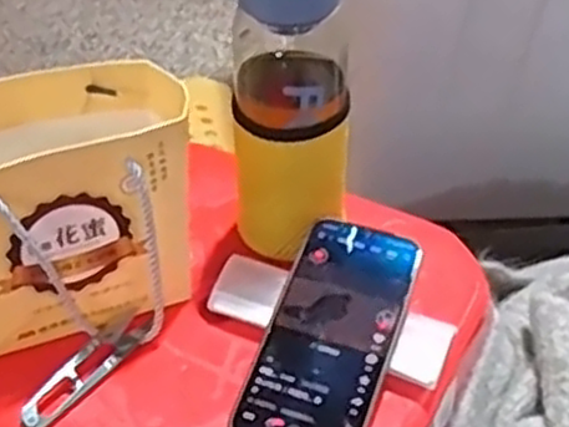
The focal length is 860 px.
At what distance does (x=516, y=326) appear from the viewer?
682 millimetres

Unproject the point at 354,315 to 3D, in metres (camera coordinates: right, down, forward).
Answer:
(0.042, 0.062, 0.528)

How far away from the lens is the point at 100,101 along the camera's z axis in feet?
1.744

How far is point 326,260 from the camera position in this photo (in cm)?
55.3

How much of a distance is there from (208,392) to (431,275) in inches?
6.80

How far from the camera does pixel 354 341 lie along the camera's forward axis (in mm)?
518

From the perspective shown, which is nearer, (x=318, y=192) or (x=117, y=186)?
(x=117, y=186)

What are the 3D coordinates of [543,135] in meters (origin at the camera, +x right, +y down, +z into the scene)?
(0.284, -0.086, 0.966)

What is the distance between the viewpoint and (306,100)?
20.27 inches

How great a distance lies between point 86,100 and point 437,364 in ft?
0.879

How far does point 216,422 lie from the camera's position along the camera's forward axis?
0.509 m

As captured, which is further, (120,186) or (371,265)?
(371,265)

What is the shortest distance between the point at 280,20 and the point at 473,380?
279 millimetres

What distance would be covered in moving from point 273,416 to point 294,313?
67 millimetres

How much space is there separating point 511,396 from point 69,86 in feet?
1.210

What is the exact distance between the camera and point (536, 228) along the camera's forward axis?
1079mm

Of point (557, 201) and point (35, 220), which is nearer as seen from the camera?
point (35, 220)

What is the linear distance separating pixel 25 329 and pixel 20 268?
51 mm

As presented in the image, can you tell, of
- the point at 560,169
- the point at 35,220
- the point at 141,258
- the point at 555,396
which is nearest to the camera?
the point at 35,220

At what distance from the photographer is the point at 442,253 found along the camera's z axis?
615mm

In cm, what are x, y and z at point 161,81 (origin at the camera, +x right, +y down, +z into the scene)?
(-7.7, -8.3, 53.5)

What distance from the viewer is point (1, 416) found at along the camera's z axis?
50.4 centimetres

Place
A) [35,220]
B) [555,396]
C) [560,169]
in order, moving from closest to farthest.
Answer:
[35,220]
[555,396]
[560,169]
